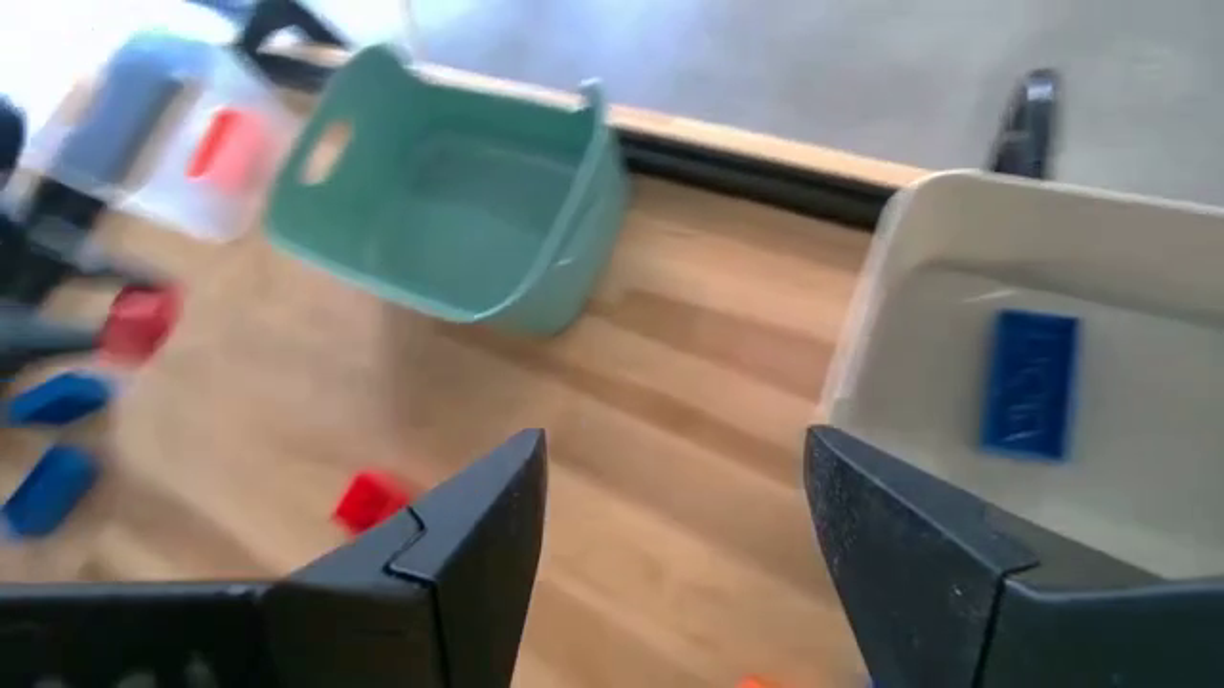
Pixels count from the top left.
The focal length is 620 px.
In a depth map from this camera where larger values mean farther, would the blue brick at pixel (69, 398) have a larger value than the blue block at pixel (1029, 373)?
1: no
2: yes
2

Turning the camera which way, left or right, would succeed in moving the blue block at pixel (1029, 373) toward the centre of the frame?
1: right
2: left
1

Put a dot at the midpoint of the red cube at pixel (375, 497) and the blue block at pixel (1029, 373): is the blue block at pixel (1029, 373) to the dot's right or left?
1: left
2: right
2

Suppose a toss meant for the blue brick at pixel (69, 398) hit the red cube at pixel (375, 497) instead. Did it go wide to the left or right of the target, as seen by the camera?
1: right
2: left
1

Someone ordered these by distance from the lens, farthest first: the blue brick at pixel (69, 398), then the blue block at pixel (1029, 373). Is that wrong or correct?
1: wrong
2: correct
2

